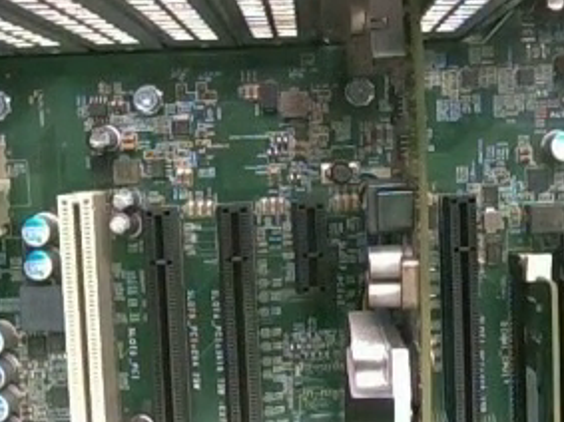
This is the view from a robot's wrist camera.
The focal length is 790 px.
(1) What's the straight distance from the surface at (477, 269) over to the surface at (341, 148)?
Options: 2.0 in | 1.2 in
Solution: 2.0 in
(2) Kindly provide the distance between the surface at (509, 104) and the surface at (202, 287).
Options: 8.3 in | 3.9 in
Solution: 3.9 in
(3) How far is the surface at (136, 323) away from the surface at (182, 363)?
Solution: 0.7 in
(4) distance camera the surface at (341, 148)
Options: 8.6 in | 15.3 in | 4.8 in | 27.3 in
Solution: 8.6 in
